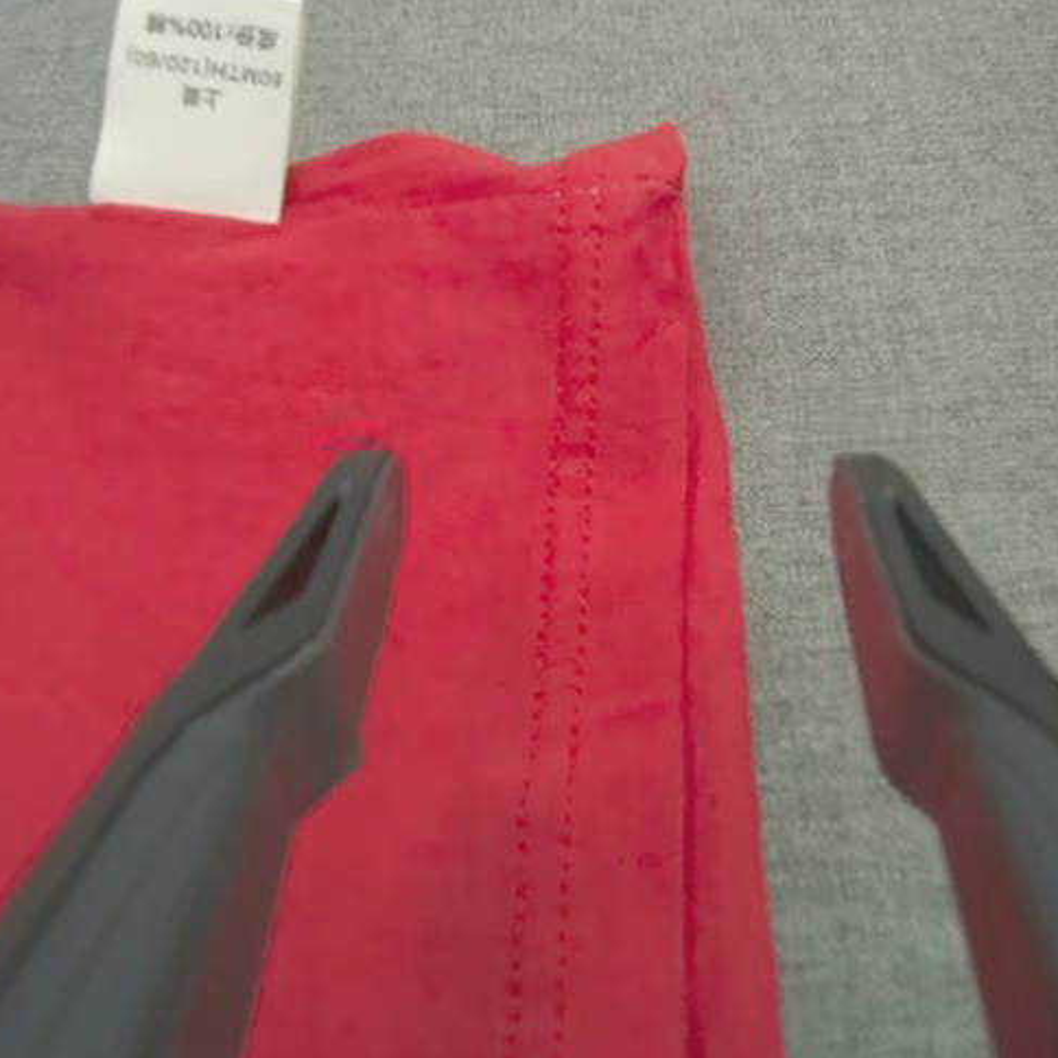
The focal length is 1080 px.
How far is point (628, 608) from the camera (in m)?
0.130
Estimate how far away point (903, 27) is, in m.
0.201
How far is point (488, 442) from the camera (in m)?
0.143
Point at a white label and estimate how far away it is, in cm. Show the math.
Pixel: (210, 40)
Edges: (108, 87), (292, 109)
Size in the image = sqrt((292 - 108)^2 + (109 - 87)^2) = 185 px
Physical size: about 2.5 cm
Depth = focal length * physical size / size in the image = 1080 * 2.5 / 185 = 14.6 cm
